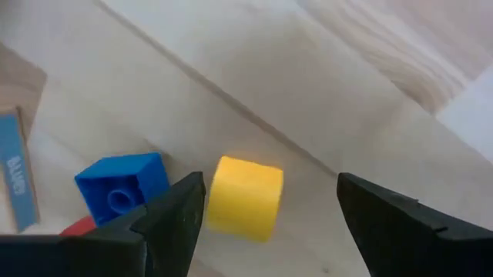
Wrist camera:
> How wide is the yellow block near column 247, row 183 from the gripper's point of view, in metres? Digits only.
0.029
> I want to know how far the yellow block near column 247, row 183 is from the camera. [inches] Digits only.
4.2
